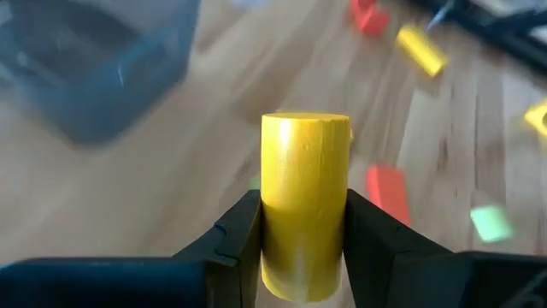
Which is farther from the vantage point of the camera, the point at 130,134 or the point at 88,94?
the point at 130,134

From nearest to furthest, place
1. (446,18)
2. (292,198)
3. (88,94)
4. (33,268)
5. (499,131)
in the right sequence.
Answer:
(33,268)
(292,198)
(88,94)
(499,131)
(446,18)

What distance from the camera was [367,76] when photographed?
0.328 m

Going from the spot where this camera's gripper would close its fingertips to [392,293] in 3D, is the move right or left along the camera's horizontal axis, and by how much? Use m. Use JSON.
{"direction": "right", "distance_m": 0.017}

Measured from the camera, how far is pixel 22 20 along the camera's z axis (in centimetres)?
23.7

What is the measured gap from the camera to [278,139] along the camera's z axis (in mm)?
85

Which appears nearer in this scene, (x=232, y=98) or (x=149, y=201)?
(x=149, y=201)

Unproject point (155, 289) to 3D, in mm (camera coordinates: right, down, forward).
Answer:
(-15, 17, 35)

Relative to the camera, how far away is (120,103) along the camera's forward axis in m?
0.182

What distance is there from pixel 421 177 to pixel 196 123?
0.226m

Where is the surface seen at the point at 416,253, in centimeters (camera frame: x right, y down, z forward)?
(3.2, 2.2, 6.2)

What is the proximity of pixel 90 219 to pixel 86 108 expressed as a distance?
0.075m

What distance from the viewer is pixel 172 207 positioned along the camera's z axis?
7.91 inches

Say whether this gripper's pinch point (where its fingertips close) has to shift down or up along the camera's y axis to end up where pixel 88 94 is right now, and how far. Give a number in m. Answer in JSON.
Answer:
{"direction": "up", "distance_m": 0.054}

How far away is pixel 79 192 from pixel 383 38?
0.384 m

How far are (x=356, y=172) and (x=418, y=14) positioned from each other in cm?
32.7

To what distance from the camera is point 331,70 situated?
315 millimetres

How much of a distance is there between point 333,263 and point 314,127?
0.045 meters

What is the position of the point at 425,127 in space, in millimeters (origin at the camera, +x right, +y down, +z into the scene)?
(172, -34, 316)

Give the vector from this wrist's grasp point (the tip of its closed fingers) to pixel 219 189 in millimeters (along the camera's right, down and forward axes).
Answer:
(-54, 7, 107)

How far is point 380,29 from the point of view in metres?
0.364

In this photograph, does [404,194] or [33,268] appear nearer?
[33,268]

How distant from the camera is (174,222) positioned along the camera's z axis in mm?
197

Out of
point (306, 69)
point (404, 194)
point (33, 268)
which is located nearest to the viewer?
point (33, 268)

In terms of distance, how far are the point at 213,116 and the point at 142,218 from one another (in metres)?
0.102

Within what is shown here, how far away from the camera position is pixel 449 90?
0.362 meters

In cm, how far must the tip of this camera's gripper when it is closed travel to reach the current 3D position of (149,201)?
13.5
